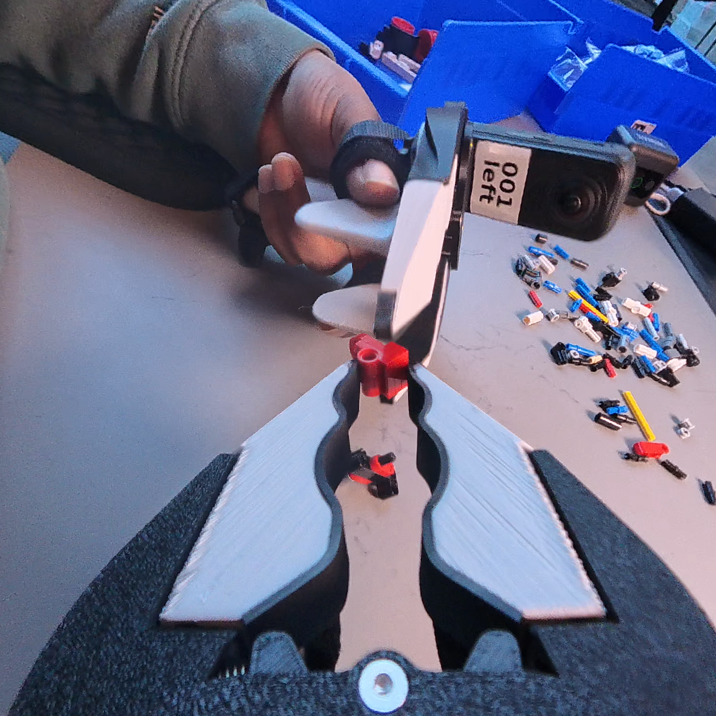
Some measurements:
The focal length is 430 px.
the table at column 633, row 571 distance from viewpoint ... 63 mm
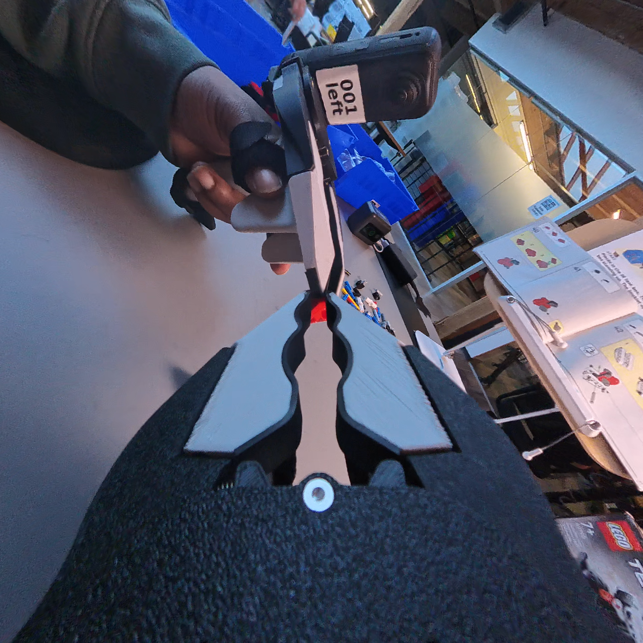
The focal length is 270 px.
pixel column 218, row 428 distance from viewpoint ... 68 mm
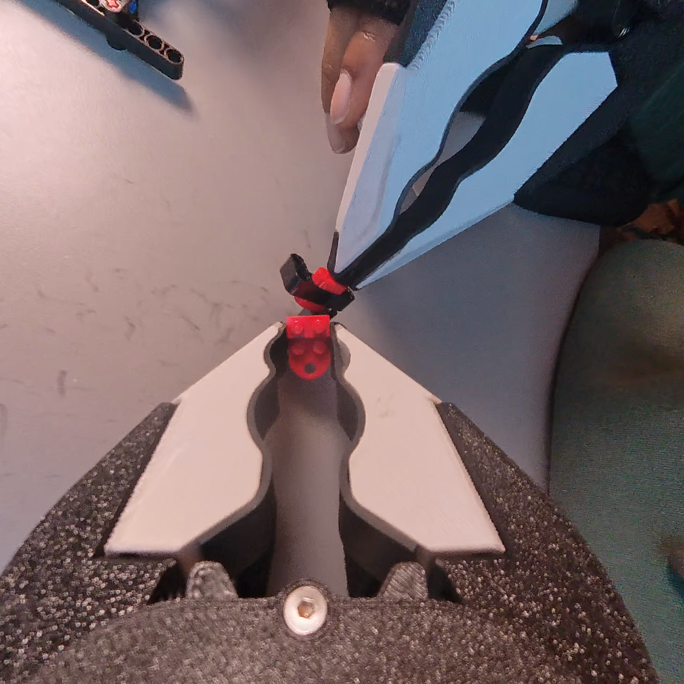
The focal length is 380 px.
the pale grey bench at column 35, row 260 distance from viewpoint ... 124 mm
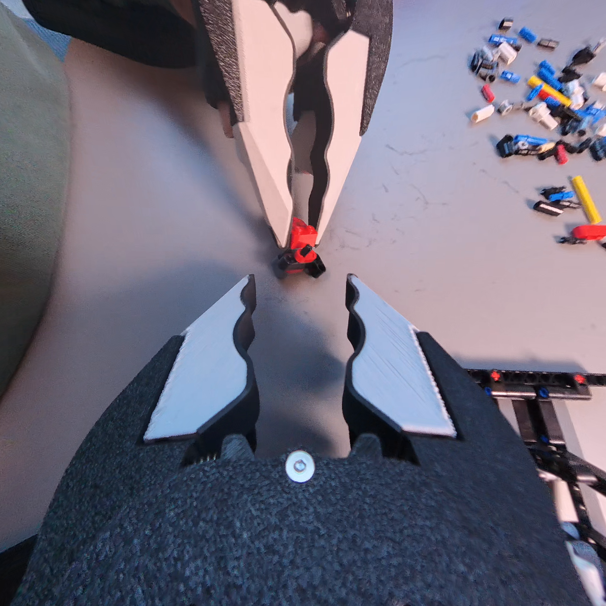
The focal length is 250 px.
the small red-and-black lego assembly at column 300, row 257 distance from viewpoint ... 148 mm
